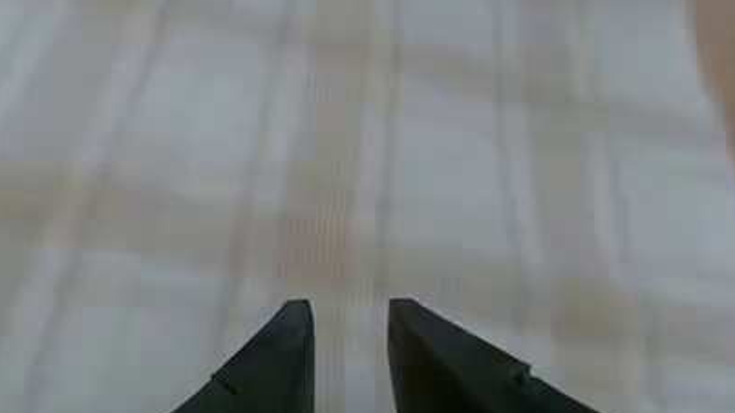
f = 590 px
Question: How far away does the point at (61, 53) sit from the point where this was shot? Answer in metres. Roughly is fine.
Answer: about 0.17 m

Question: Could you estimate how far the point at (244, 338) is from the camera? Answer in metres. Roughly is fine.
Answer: about 0.14 m

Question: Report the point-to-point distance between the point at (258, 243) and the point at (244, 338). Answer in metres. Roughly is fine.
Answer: about 0.03 m

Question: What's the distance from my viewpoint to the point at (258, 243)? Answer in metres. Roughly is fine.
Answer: about 0.16 m

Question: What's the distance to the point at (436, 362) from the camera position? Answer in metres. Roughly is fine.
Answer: about 0.08 m

